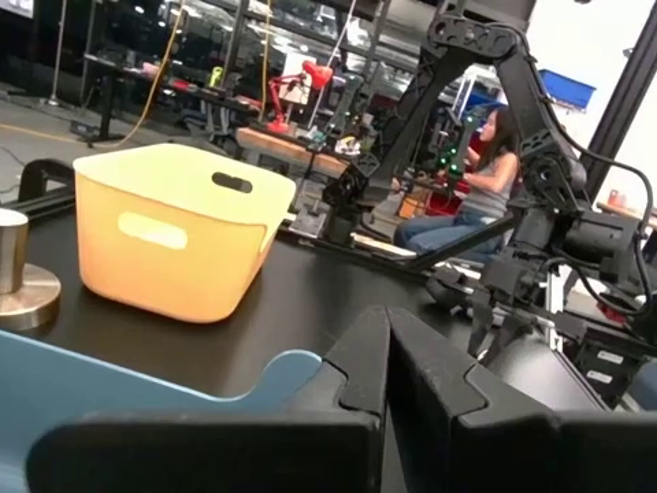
From where the picture was taken, pixel column 184, row 406 is about 26.0 cm away.
Measured in 3D, the distance from pixel column 539, row 175 to pixel column 184, row 406 is 46.0 cm.
From the viewpoint of this photo, pixel column 134, row 393 is 26.3 cm away.
Measured from the camera, pixel column 49, row 47 is 466.8 cm away.
The 3D distance between pixel column 49, row 47 and pixel column 134, row 393 comes to 563.1 cm.
In this photo, of pixel column 15, row 40 and pixel column 95, row 244, the one closer to the camera is pixel column 95, row 244.
Judging by eye, pixel column 531, row 89 is 53.3 cm from the camera.
